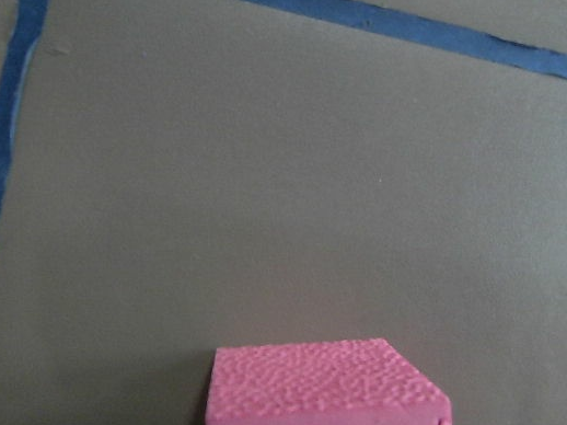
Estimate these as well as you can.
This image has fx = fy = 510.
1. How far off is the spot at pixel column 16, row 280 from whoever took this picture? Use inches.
7.0 inches
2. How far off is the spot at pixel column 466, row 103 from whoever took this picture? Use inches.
7.5 inches
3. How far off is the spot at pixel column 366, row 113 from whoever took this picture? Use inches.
7.4 inches
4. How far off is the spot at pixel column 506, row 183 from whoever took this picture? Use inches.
7.6 inches
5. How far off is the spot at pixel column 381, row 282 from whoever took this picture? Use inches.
7.4 inches
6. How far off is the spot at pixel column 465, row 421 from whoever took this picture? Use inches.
7.5 inches
